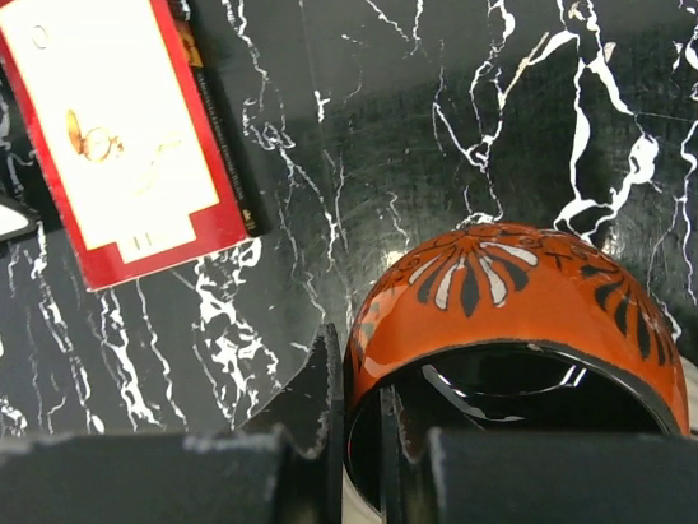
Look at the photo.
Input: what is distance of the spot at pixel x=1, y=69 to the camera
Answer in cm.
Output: Roughly 36.2 centimeters from the viewpoint.
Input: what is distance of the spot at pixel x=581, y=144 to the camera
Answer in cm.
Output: Roughly 22.4 centimeters from the viewpoint.
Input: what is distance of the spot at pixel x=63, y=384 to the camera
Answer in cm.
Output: Roughly 41.7 centimeters from the viewpoint.
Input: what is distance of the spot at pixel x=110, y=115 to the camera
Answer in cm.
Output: Roughly 30.9 centimeters from the viewpoint.
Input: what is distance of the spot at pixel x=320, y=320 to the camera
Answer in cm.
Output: Roughly 30.1 centimeters from the viewpoint.
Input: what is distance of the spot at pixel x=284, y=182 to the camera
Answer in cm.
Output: Roughly 29.0 centimeters from the viewpoint.
